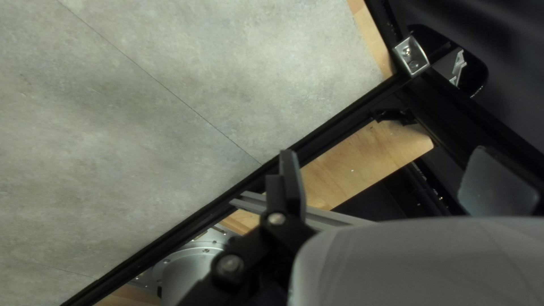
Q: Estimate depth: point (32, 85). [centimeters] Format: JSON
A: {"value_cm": 23.8}
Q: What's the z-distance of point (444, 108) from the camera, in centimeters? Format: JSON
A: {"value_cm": 25.2}
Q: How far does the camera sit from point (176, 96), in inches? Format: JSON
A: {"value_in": 10.6}
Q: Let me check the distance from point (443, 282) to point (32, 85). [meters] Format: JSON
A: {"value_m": 0.294}
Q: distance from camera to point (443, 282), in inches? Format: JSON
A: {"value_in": 2.6}
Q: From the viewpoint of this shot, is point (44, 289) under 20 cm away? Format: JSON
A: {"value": false}
